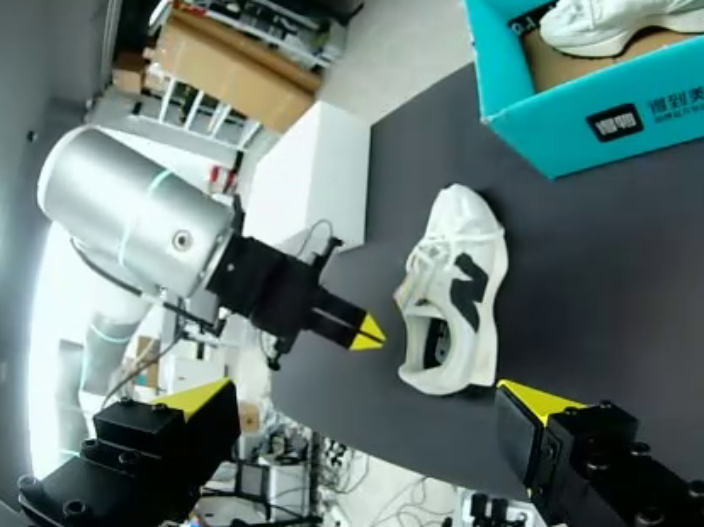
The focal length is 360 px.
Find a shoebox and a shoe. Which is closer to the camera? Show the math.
Shoebox: at (655, 114), depth ≈ 25.1 cm
Shoe: at (449, 286), depth ≈ 42.1 cm
Comparison: 25.1 < 42.1
Closer: shoebox
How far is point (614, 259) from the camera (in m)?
0.34
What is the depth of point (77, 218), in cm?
23.5
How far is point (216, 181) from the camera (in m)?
4.73
